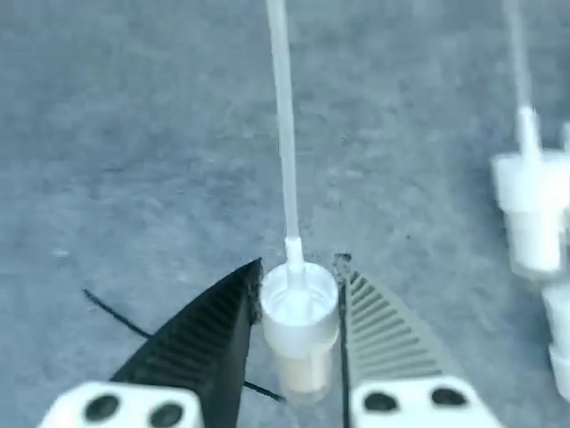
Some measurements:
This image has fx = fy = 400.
Pixel (273, 292) and pixel (319, 176): which is further from the camera?
pixel (319, 176)
Does pixel (432, 308) fall at a range of less than 30 cm from the camera?
yes
Say the depth of pixel (476, 132).
14.6 cm
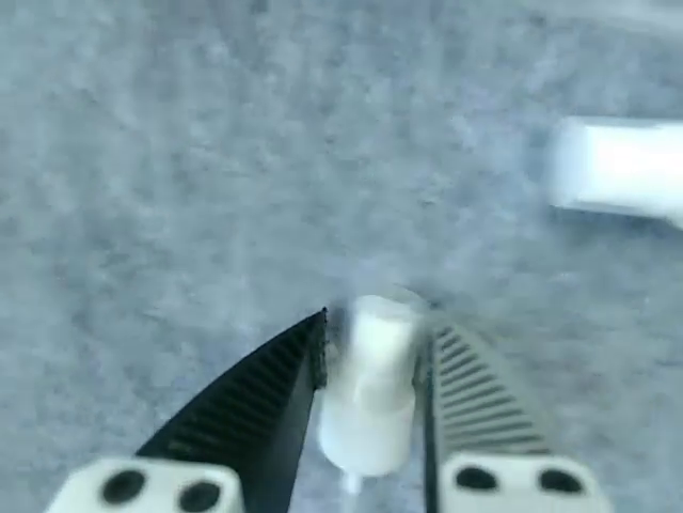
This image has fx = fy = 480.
Pixel (190, 182) and pixel (95, 353): which is further from the camera?
pixel (95, 353)
Does pixel (217, 137) fall at a range of less than 20 cm from the camera?
yes
Say the depth of pixel (518, 416).
8.7 cm
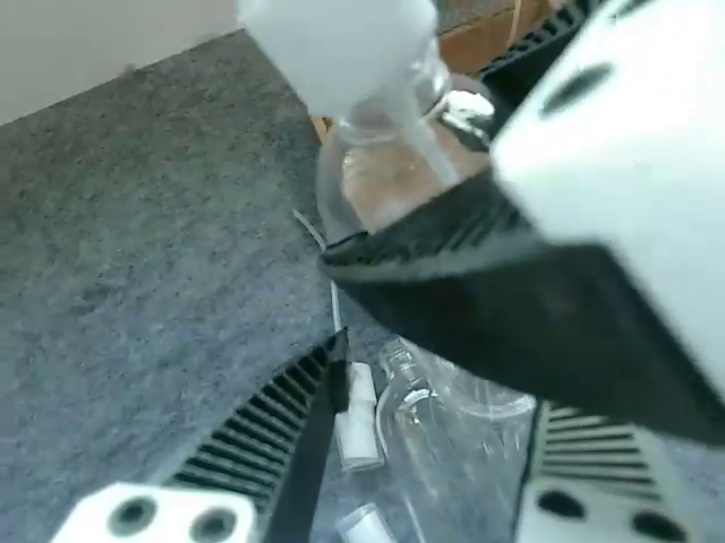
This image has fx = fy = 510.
Pixel (414, 427) and pixel (78, 59): which is further from the camera?
pixel (78, 59)
Does pixel (33, 479) fall at a range of less than 10 cm from the camera?
no
Say the depth of pixel (465, 413).
21.6 cm
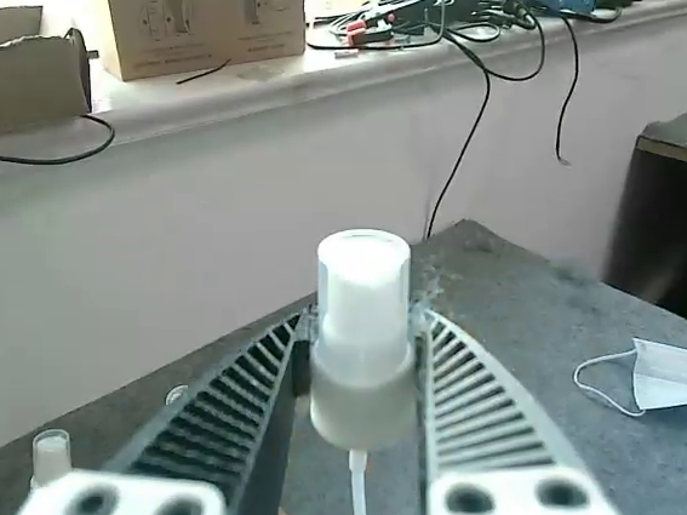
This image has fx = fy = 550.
Pixel (275, 23) and pixel (412, 200): which is further from the camera?
pixel (412, 200)
Does pixel (311, 40) fall at a range of less than 110 cm from the camera?
yes
Say the depth of pixel (343, 495).
43.5 cm
